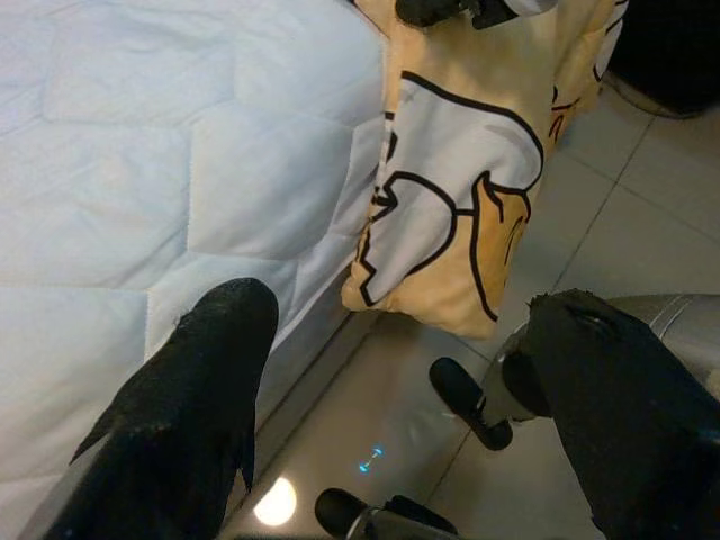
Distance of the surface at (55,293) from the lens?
25.1 centimeters
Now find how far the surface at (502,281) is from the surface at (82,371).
33.2 centimeters
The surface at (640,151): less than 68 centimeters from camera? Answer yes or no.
No
